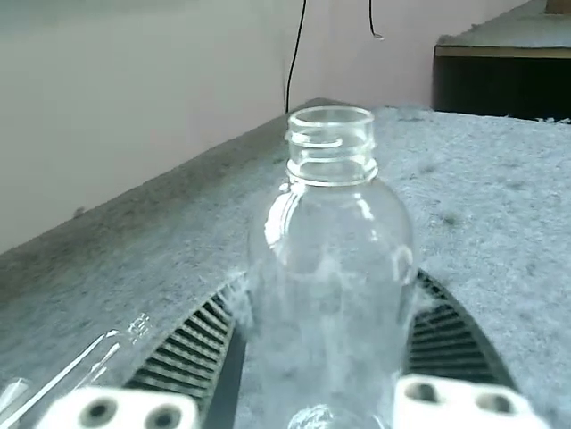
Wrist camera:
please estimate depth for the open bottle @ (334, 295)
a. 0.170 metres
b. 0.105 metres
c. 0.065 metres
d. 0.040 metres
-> b
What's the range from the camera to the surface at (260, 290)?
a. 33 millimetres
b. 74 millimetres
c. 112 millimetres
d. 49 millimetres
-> c
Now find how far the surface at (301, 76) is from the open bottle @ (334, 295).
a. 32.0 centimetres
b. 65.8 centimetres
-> b
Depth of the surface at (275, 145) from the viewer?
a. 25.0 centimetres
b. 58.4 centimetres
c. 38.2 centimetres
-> b
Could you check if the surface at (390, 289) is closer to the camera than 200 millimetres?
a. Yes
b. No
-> a
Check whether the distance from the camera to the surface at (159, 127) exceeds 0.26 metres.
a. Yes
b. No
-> a
